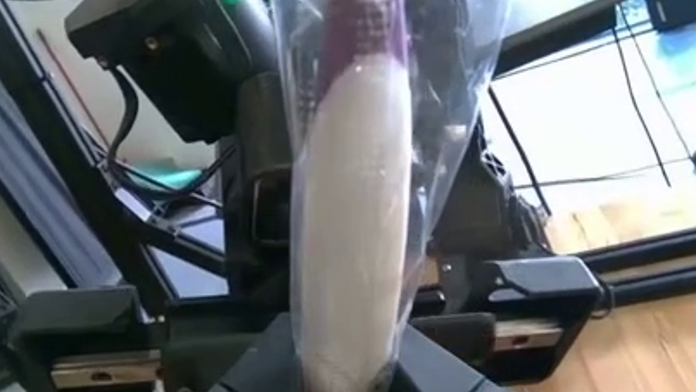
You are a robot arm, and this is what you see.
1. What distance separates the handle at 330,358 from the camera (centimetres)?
It's 8.0 centimetres away.
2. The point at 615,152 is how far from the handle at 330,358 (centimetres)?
Roughly 261.8 centimetres.
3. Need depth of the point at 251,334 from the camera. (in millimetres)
I'd say 169 millimetres.
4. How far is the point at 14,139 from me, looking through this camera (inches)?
It's roughly 99.8 inches from the lens.
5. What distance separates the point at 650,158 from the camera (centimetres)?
232.4 centimetres or so.
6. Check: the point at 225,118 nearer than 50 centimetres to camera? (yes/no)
Yes.
